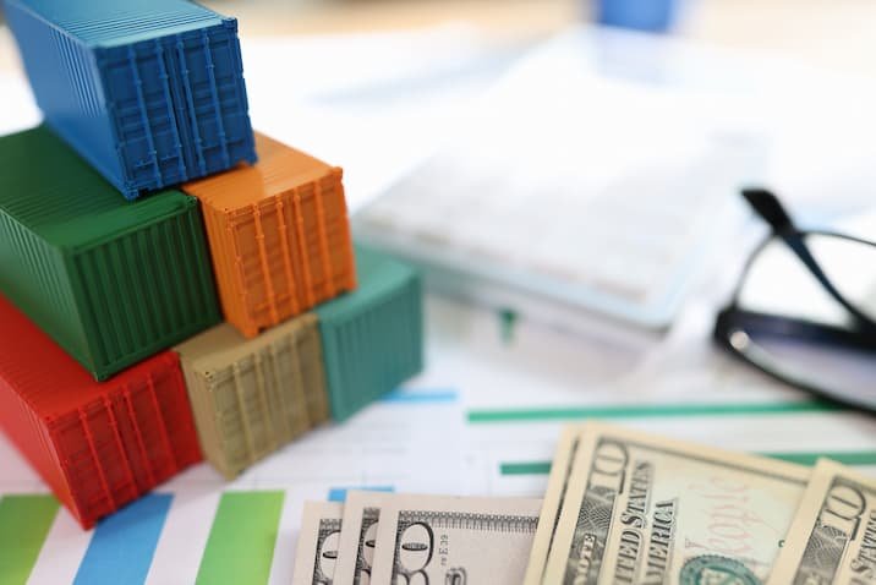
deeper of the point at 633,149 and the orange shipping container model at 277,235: point at 633,149
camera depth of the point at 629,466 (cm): 31.3
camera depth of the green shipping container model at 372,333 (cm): 33.0
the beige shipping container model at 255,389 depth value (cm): 31.3
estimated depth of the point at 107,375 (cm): 29.7
